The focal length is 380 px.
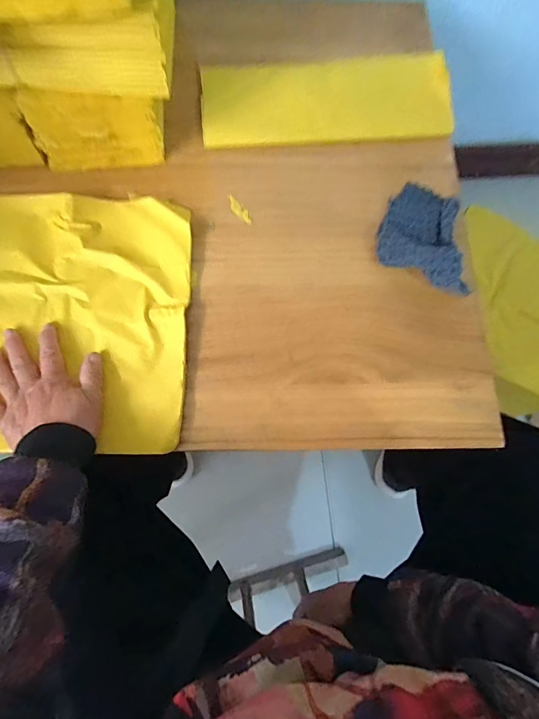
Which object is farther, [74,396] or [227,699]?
[74,396]

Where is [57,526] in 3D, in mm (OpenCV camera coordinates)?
(-163, 128, 297)

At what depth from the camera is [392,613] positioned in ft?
1.228

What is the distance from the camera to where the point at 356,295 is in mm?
445

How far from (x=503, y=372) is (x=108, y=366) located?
2.297ft

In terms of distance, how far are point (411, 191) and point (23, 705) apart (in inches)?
22.86

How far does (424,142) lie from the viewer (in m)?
0.496

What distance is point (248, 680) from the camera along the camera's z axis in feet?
1.022

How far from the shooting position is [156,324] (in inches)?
16.52

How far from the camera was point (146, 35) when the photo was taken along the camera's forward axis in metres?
0.354

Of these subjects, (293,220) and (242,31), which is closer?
(293,220)

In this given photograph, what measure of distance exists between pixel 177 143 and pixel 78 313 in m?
0.254

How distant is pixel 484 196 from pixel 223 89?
4.345ft

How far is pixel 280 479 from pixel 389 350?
0.494 meters

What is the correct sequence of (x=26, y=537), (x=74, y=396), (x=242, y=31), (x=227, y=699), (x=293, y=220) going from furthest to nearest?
(x=242, y=31) → (x=293, y=220) → (x=74, y=396) → (x=227, y=699) → (x=26, y=537)

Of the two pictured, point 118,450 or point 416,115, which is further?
point 416,115

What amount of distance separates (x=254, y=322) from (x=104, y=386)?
17.2 centimetres

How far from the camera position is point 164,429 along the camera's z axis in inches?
15.35

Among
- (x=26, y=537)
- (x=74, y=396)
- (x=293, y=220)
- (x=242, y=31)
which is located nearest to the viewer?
(x=26, y=537)

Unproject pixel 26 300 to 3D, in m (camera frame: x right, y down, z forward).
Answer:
(-0.270, -0.066, 0.425)

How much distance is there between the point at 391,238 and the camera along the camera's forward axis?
44.0 centimetres

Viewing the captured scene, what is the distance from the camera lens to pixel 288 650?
1.045 feet

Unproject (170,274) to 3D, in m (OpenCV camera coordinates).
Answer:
(-0.112, -0.096, 0.432)
